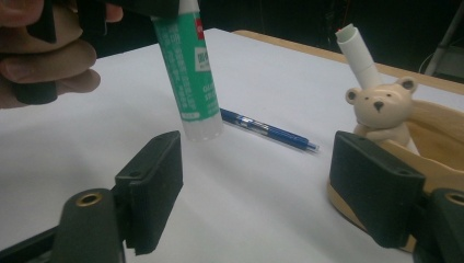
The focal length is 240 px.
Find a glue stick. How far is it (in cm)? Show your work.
Position in the image: (188, 71)
Opposite edges: (176, 18), (201, 138)
Size in pixels = √((201 - 176)² + (138 - 18)²) = 123 px
Physical size ≈ 6.6 cm
Depth = focal length × physical size / size in pixels = 240 × 6.6 / 123 = 12.9 cm
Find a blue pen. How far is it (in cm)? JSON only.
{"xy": [268, 132], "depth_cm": 25.5}
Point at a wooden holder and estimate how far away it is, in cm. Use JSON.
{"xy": [432, 143], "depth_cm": 16.9}
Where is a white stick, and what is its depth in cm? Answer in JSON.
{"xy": [356, 49], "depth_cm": 14.4}
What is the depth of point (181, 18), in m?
0.113
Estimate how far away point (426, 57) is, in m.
1.387
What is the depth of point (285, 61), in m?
0.433
